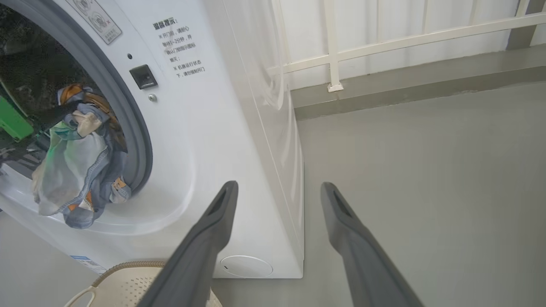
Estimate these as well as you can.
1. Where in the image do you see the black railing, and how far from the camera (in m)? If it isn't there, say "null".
null
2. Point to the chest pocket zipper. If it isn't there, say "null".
null
